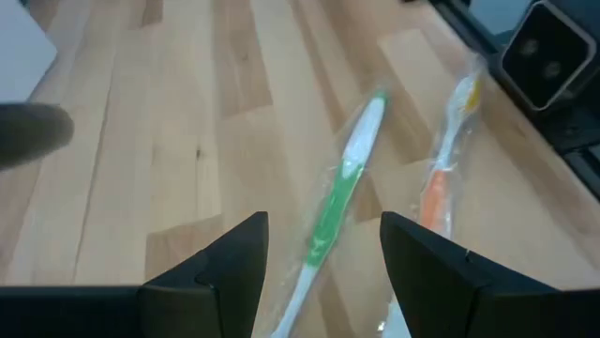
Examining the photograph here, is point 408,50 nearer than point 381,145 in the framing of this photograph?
No

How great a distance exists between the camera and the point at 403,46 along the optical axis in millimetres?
223

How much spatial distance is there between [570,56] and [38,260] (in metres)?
0.30

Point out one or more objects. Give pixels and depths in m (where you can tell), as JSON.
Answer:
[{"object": "orange-and-white wrapped toothbrush", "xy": [442, 174], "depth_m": 0.167}, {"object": "clear plastic wrapper", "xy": [339, 193]}]

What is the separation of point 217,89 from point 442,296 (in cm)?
21.1

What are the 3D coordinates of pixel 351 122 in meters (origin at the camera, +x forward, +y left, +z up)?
(0.195, -0.032, 0.032)

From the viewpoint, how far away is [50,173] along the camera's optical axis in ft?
0.71

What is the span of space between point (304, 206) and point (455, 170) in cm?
8.5

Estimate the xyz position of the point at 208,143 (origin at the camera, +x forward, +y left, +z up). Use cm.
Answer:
(20.6, 6.3, 2.0)

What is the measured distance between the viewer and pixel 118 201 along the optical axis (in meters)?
0.19

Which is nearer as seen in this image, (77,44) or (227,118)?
(227,118)

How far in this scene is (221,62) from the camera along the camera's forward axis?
9.79 inches

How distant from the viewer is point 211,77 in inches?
9.49

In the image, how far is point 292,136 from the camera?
0.20 meters

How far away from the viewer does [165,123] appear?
0.731 feet

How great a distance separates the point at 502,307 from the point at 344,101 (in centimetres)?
16.9

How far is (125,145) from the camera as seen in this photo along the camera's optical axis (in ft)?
0.72

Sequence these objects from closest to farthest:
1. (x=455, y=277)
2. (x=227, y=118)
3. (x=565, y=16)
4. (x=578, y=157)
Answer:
(x=455, y=277) → (x=565, y=16) → (x=578, y=157) → (x=227, y=118)
